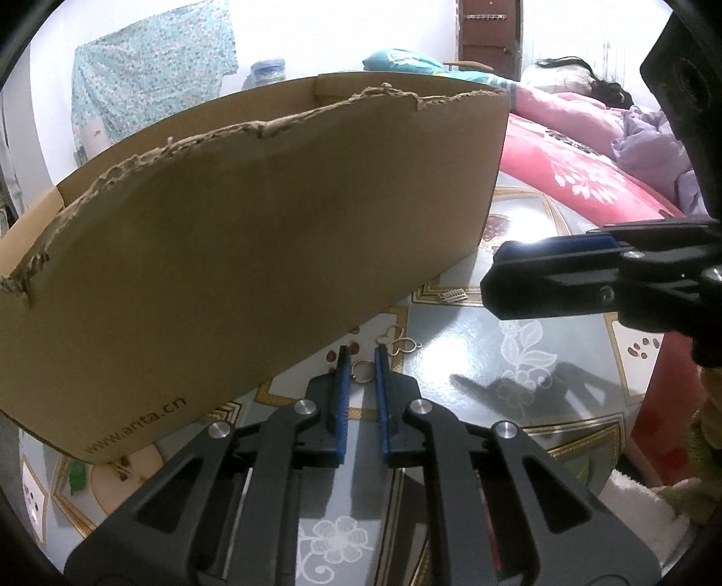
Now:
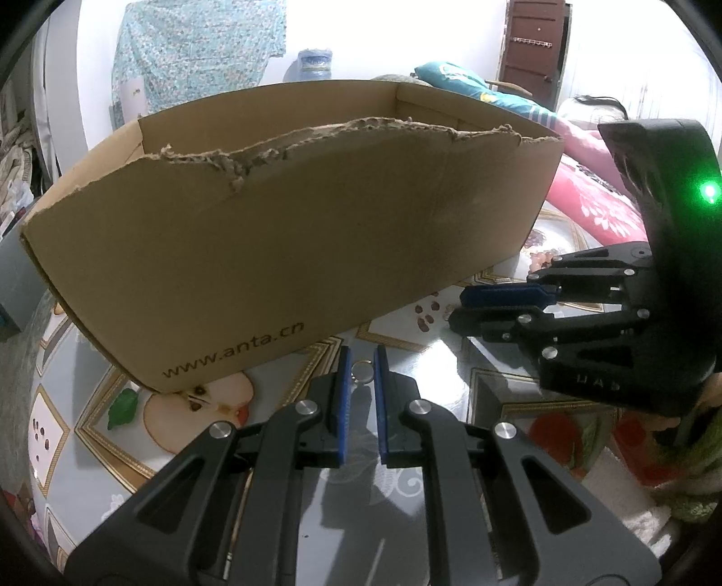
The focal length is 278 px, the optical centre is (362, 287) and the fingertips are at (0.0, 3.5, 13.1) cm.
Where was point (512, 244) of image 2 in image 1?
[465, 240]
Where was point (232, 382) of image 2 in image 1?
[147, 453]
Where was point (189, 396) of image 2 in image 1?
[118, 467]
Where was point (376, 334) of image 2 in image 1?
[276, 395]
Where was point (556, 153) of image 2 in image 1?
[497, 113]
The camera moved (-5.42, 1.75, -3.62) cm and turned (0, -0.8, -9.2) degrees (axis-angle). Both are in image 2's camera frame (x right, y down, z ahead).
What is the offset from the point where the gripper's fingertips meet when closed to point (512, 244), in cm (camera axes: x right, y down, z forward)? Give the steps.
In image 1: (465, 240)
Lens distortion: too large to triangulate
Depth ≈ 20.3 cm
Right of the camera ≈ 12.4 cm
Down from the camera ≈ -3.5 cm
From the fingertips = (right, down, depth) − fingertips = (12.4, -3.5, 20.3) − (0.0, 3.5, 13.1) = (12.4, -7.0, 7.2) cm
Between the fingers? no
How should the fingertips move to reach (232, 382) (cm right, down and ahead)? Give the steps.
In image 1: (147, 453)
Lens distortion: too large to triangulate
Depth ≈ 12.8 cm
Right of the camera ≈ -6.8 cm
Down from the camera ≈ 5.0 cm
From the fingertips = (right, down, depth) − fingertips = (-6.8, 5.0, 12.8) − (0.0, 3.5, 13.1) = (-6.8, 1.5, -0.3) cm
Between the fingers? no
